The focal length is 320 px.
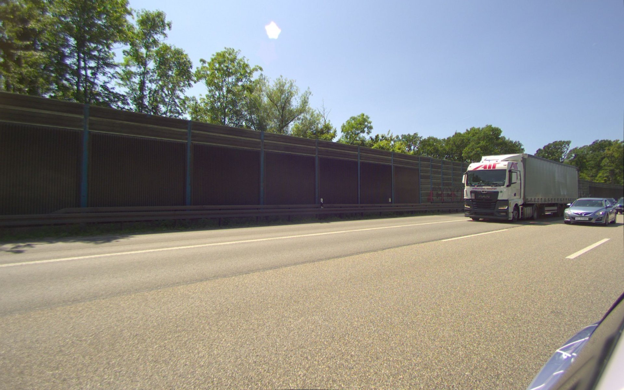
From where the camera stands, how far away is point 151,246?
29.3ft

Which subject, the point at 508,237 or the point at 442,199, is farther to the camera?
the point at 442,199

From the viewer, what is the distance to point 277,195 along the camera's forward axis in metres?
18.1

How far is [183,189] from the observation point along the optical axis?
14.8 m

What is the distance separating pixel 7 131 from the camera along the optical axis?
11.0 m

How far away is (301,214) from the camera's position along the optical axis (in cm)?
1752

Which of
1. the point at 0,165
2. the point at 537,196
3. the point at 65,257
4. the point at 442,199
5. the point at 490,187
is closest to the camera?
the point at 65,257

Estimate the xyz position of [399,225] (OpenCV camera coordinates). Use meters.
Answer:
(4.45, 1.59, 15.66)

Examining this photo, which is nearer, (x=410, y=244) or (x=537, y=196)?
(x=410, y=244)

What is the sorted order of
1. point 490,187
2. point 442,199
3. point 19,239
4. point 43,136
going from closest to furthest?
point 19,239 → point 43,136 → point 490,187 → point 442,199

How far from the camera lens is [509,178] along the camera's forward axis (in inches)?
702

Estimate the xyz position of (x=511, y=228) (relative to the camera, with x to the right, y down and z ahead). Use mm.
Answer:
(8964, 1603, 14217)

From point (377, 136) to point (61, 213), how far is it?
25.3 metres

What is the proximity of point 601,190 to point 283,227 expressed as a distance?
289 feet

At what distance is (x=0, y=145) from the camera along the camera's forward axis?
10901 mm

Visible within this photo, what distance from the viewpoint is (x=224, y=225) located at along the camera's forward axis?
1481 centimetres

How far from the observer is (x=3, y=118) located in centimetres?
1104

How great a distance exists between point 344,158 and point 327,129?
407 inches

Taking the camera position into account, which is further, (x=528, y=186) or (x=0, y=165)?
(x=528, y=186)

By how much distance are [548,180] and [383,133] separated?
13.2 meters

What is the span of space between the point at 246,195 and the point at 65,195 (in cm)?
761

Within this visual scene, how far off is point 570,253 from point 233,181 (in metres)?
13.5

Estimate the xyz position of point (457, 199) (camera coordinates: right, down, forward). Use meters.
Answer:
(14.86, 0.76, 31.99)
